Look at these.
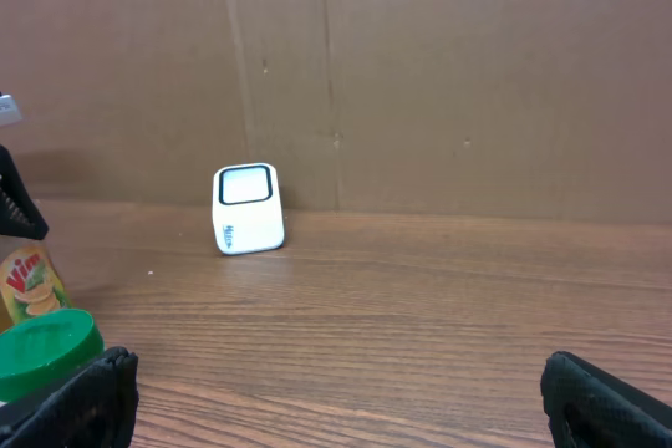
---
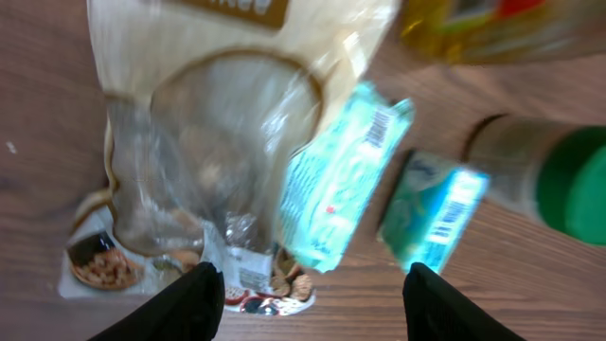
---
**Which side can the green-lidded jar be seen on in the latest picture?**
Right

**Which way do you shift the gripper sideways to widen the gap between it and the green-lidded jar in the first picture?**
Right

